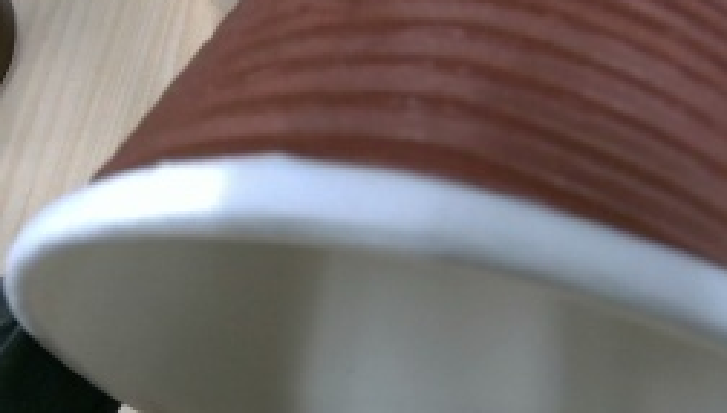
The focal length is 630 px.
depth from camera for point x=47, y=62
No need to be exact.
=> I'd estimate 10 in.
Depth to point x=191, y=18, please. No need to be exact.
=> Approximately 10 in.
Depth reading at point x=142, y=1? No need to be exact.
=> Maybe 10 in.
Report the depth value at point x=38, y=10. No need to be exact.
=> I'd say 10 in.
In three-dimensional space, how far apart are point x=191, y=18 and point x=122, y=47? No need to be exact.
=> Best guess: 1 in.
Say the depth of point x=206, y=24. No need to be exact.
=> Somewhere near 10 in.
